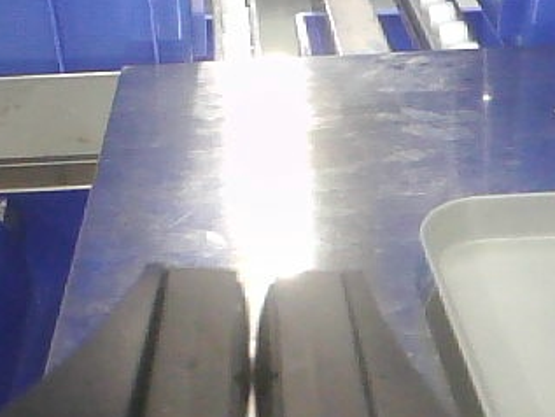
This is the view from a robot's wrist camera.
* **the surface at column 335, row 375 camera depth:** 0.094 m
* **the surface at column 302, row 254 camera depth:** 0.389 m
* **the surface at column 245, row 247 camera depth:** 0.393 m
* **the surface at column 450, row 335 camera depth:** 0.332 m
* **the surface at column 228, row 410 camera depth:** 0.090 m
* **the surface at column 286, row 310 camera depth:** 0.105 m
